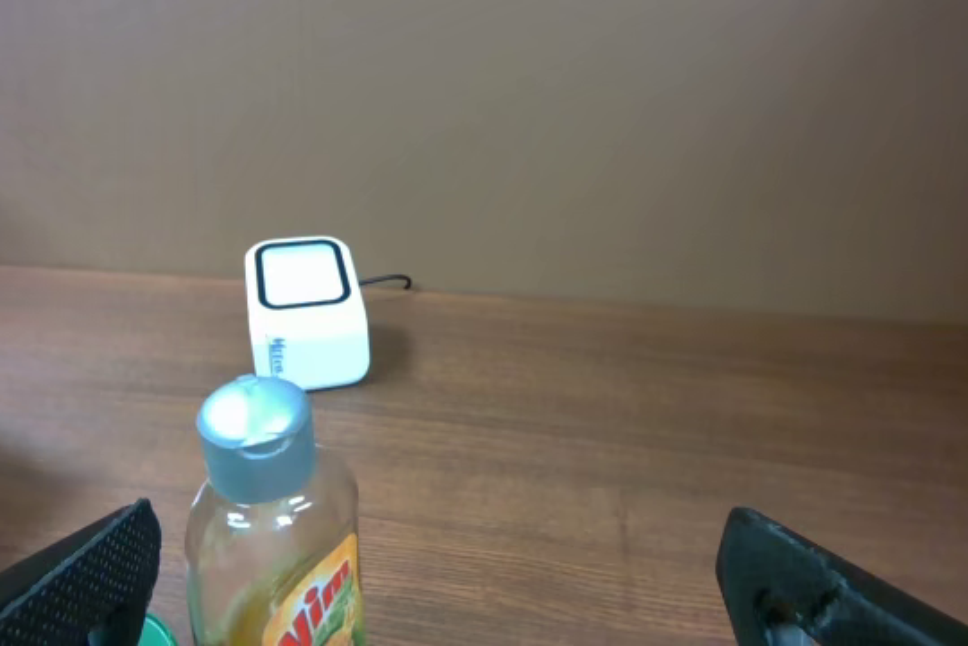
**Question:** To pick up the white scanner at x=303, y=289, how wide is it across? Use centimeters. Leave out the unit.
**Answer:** 8.6

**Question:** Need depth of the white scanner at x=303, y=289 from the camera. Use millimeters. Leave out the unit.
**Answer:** 469

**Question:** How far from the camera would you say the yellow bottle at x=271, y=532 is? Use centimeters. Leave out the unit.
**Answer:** 16.2

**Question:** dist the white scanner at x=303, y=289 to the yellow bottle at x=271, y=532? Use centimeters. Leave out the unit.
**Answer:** 32.4

